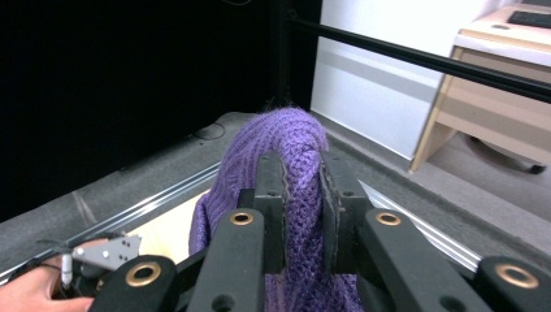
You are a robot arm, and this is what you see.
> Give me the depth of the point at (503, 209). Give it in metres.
The point at (503, 209) has a depth from the camera of 1.311 metres.
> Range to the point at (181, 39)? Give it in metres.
The point at (181, 39) has a depth from the camera of 1.320 metres.
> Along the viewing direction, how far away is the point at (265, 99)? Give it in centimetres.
From where the picture was taken, the point at (265, 99) is about 187.9 centimetres away.
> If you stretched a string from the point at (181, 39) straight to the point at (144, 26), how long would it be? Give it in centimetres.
Going straight from the point at (181, 39) to the point at (144, 26) covers 17.9 centimetres.
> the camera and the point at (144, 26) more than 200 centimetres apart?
no
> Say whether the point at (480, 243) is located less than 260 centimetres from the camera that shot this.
yes
